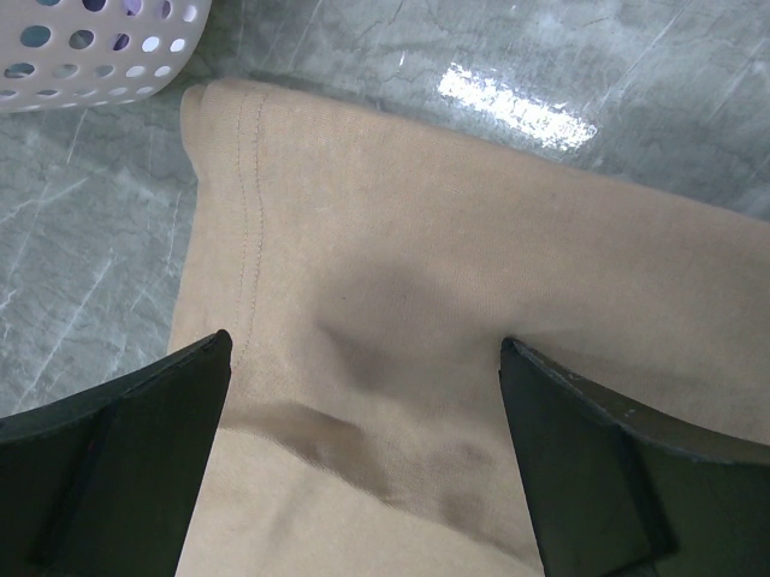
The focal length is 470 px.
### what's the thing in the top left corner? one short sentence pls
It's a pale plastic basket with holes in its side.

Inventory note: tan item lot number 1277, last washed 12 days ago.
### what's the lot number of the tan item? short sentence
The tan item's lot number is 1277.

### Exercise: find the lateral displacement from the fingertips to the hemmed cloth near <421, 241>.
Around 0.7 inches right.

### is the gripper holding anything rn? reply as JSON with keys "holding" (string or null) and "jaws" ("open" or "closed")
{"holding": null, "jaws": "open"}

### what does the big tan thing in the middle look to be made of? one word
Fabric

